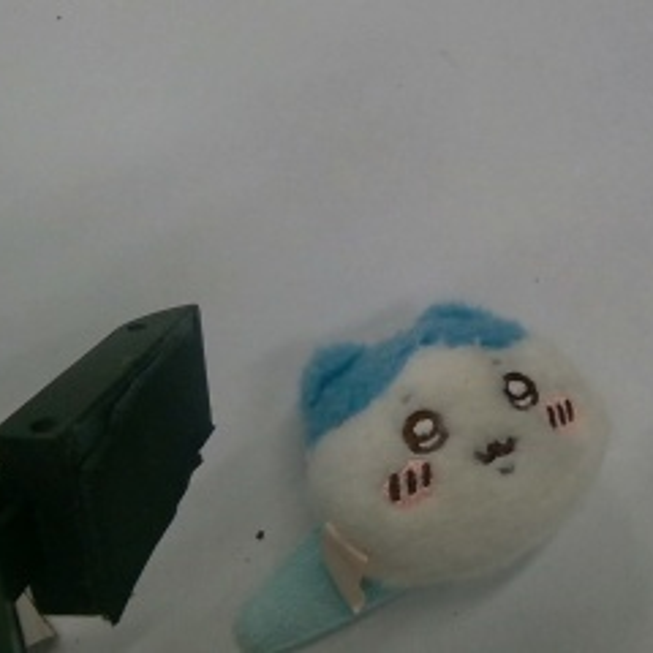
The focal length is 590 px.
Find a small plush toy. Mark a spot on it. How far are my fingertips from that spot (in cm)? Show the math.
Where the fingertips would meet: at (448, 360), depth ≈ 11.2 cm
Small plush toy: at (453, 414), depth ≈ 10.8 cm
Ahead = object depth - fingertip depth = 10.8 - 11.2 = -0.4 cm
Right of the fingertips ≈ 0.1 cm
Down from the fingertips ≈ 1.0 cm
Straight-line distance = sqrt(ahead^2 + right^2 + down^2) = sqrt((-0.4)^2 + 0.1^2 + 1.0^2) = 1.1 cm
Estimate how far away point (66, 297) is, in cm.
14.0
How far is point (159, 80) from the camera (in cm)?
16.8
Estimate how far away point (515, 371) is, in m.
0.116
